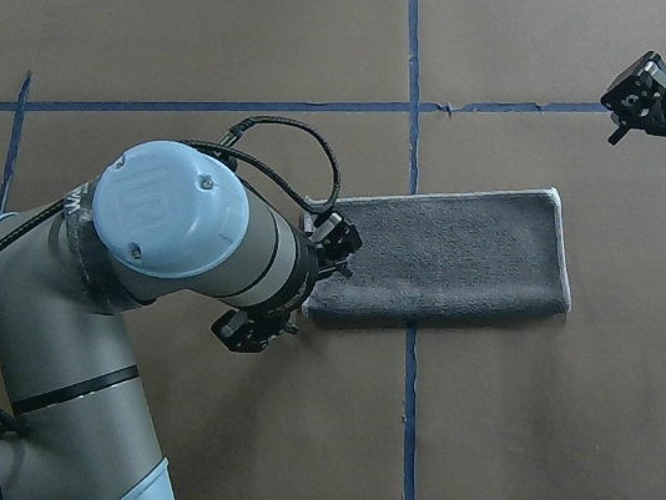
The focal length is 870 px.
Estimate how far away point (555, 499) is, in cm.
76.2
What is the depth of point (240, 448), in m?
0.778
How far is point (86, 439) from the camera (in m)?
0.506
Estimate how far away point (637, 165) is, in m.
0.878
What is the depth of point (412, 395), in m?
0.795
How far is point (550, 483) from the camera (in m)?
0.766
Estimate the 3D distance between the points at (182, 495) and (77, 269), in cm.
33.3
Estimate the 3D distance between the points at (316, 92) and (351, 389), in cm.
30.8
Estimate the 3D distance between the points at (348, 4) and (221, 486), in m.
0.506
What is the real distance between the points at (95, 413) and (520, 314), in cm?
41.5
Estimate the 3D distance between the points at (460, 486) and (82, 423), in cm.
36.4
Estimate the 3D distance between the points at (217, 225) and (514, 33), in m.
0.525
